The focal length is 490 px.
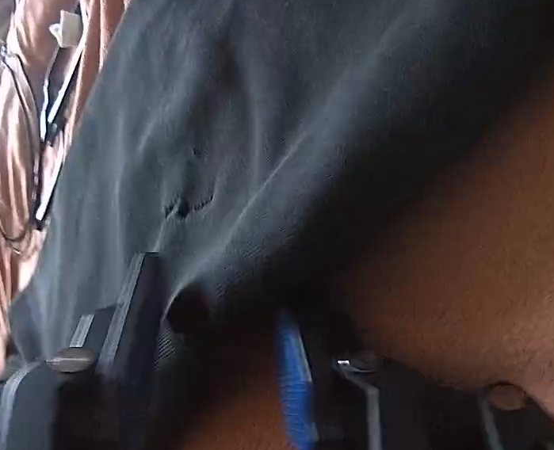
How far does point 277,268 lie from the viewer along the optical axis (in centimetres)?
10.7

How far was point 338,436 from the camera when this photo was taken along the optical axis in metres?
0.072

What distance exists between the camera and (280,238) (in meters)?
0.104

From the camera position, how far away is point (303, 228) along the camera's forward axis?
0.102 meters

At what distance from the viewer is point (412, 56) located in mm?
88

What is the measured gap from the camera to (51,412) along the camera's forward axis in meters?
0.063

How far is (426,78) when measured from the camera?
0.087m

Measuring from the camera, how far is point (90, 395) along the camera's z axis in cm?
7.2
